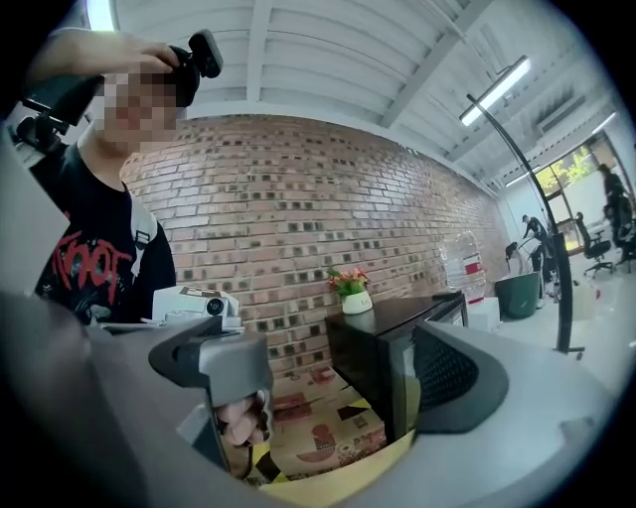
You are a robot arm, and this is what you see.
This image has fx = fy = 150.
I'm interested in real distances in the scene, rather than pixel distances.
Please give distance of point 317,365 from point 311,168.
105.5 cm
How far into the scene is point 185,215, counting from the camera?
57.0 cm
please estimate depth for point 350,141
106.4 cm
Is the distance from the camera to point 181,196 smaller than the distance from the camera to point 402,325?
No
